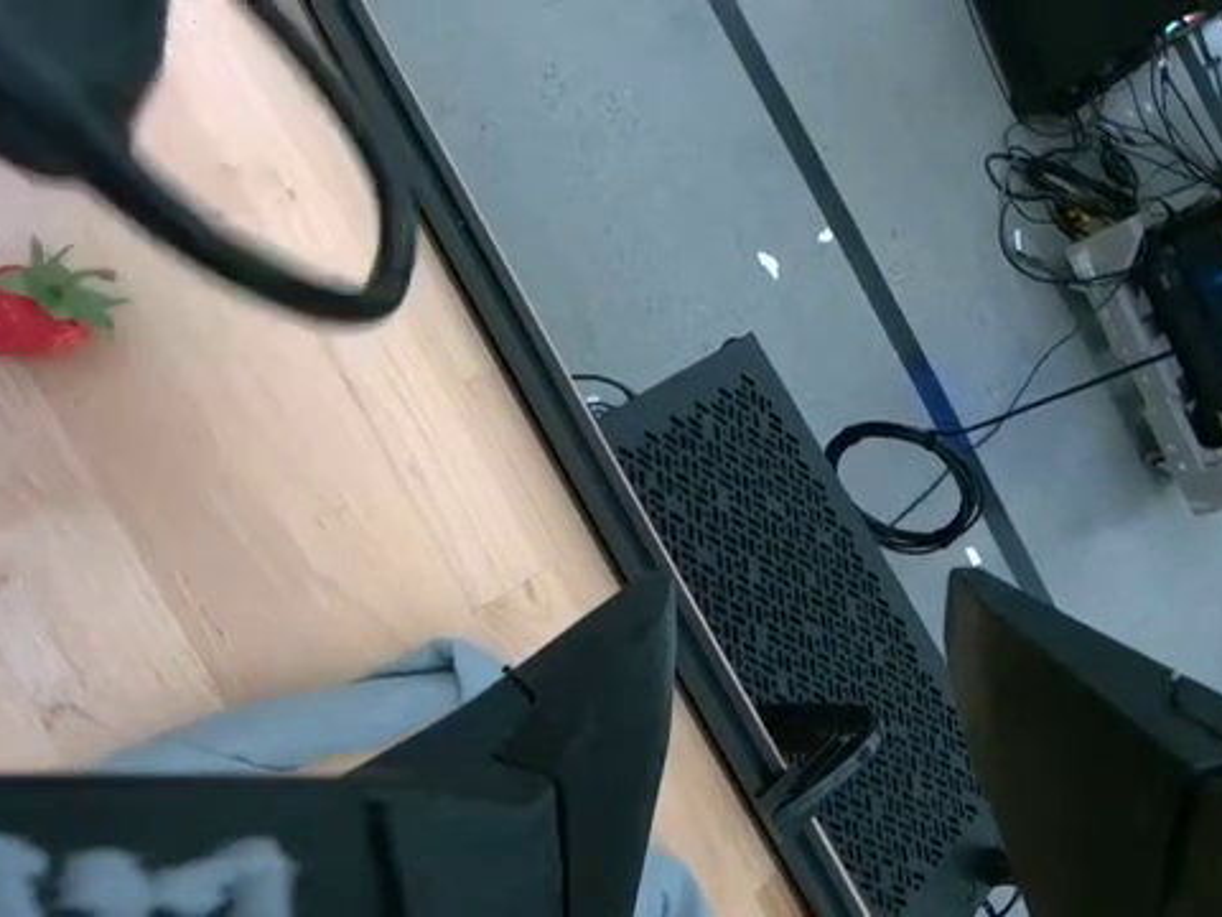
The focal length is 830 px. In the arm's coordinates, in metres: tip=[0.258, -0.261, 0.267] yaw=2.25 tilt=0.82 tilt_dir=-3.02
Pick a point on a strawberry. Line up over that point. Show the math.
Strawberry: at (39, 314)
Spot straight below the gripper: (430, 682)
Offset right in the picture ≈ -0.146 m
Offset up in the picture ≈ 0.120 m
Picture right, in the arm's axes = (cos(yaw), sin(yaw)) = (cos(2.25), sin(2.25)) = (-0.628, 0.778)
Picture up, in the arm's axes = (-sin(yaw), cos(yaw)) = (-0.778, -0.628)
Move = offset right · picture right + offset up · picture up = -0.146 · (-0.628, 0.778) + 0.120 · (-0.778, -0.628) = (-0.002, -0.189) m
Goal = tip + move = (0.258, -0.261) + (-0.002, -0.189) = (0.256, -0.450) m
Length of the move = √((-0.002)² + (-0.189)²) = 0.189 m
Lined up already (within 0.02 m)? 0.189 ≥ 0.02, so no
